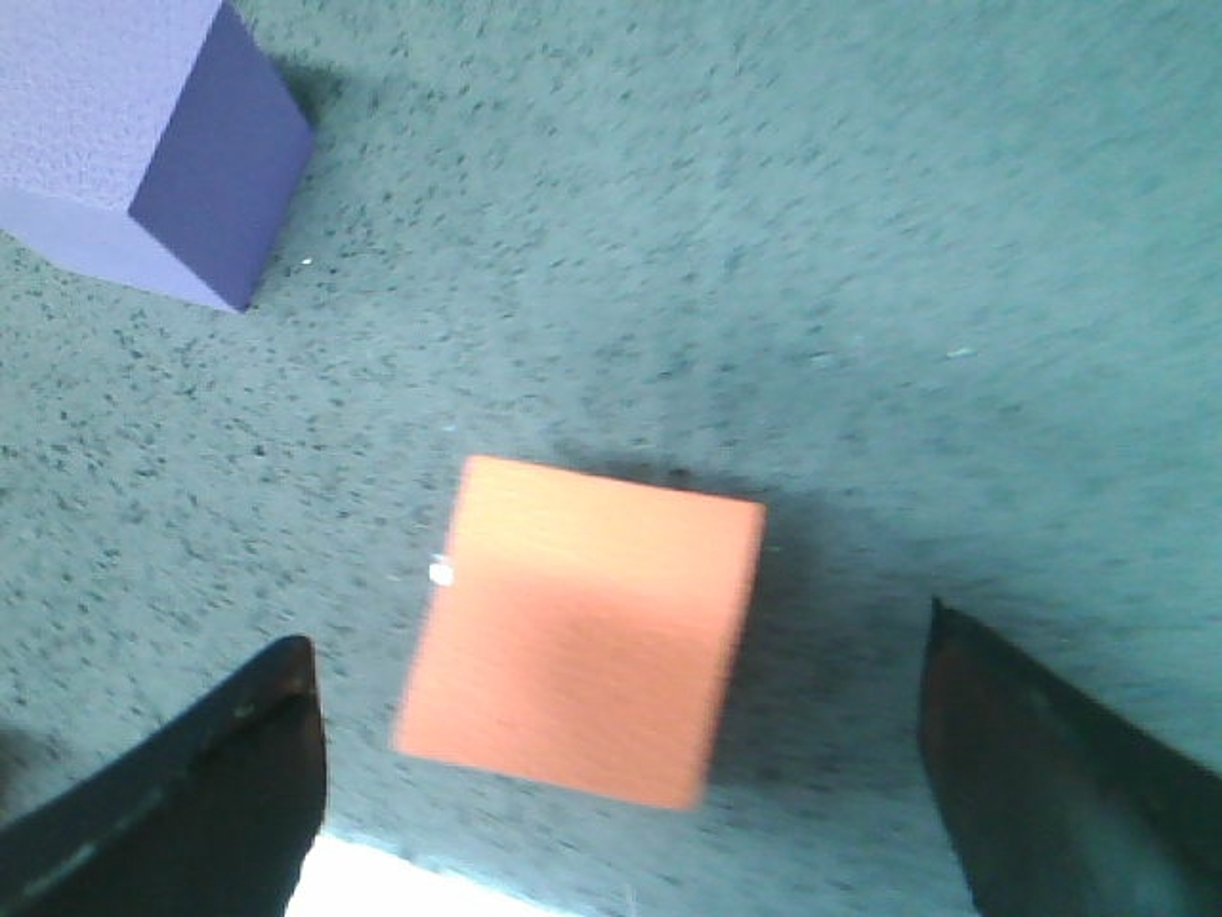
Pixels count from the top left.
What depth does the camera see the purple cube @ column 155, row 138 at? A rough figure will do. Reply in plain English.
Seen from the camera, the purple cube @ column 155, row 138 lies at a depth of 21 cm.

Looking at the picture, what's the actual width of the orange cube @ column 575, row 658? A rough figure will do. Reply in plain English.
The width of the orange cube @ column 575, row 658 is 6 cm.

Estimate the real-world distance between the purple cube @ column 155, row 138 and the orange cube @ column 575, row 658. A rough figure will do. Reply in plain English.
A string stretched from the purple cube @ column 155, row 138 to the orange cube @ column 575, row 658 would measure 15 cm.

